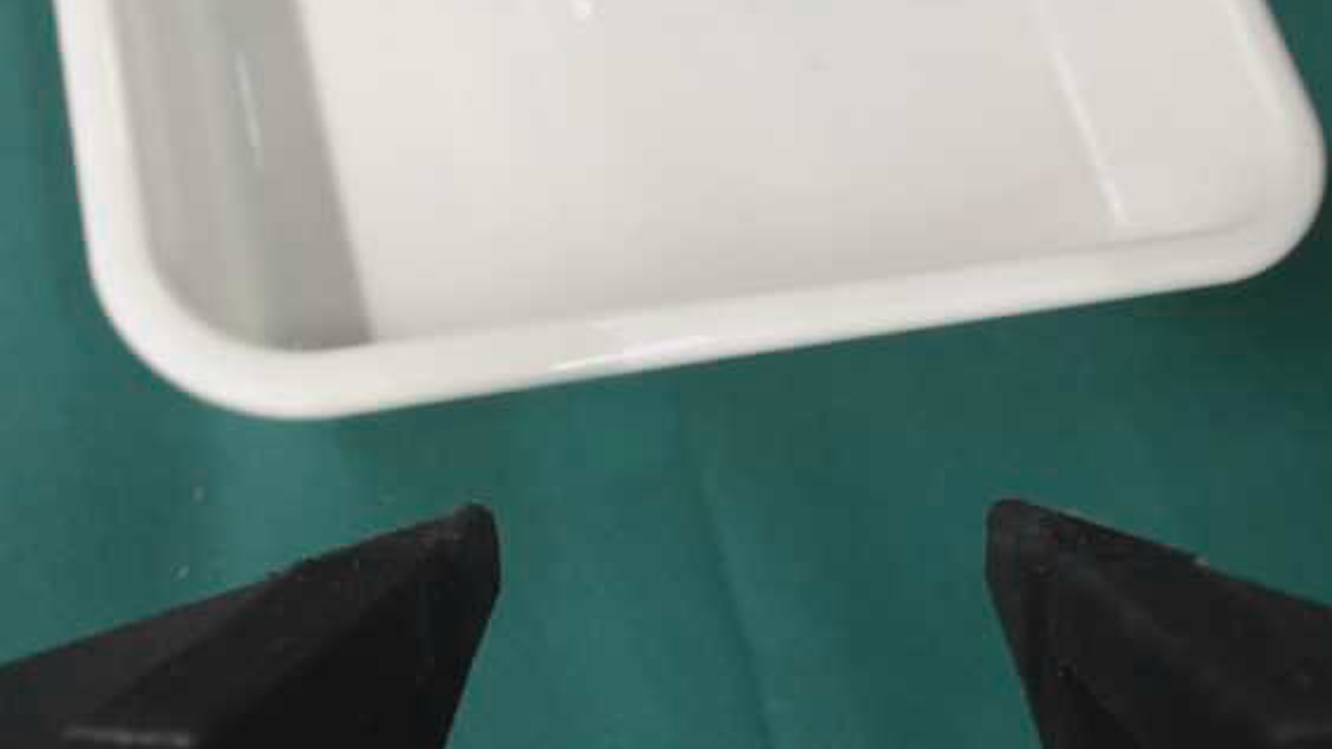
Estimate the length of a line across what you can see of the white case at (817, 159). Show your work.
Physical span ≈ 22.4 cm
Edges: (76, 159), (1326, 159)
Span in the image = 1326 - 76 = 1250 px
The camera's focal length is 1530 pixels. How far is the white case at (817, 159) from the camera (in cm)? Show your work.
Depth = focal length · physical span / span in the image = 1530 · 22.4 / 1250 = 27.4 cm
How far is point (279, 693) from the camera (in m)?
0.100
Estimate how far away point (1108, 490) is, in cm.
30.8
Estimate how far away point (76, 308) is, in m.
0.277
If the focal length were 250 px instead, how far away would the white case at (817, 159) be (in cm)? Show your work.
Depth = focal length · physical span / span in the image = 250 · 22.4 / 1250 = 4.5 cm
